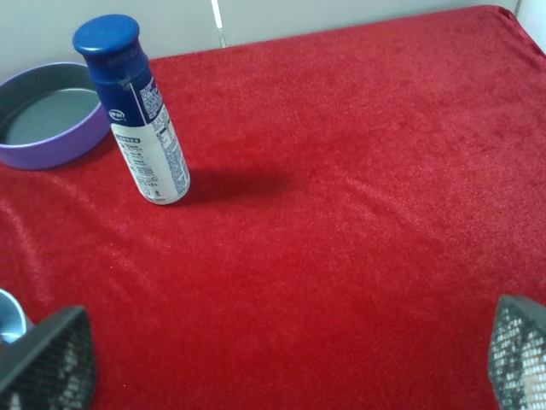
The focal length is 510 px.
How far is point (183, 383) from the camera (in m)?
0.38
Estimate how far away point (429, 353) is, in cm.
37.5
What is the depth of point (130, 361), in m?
0.40
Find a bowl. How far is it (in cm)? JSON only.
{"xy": [54, 119], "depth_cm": 58.9}
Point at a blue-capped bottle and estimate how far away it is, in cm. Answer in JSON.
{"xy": [107, 40], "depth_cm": 37.0}
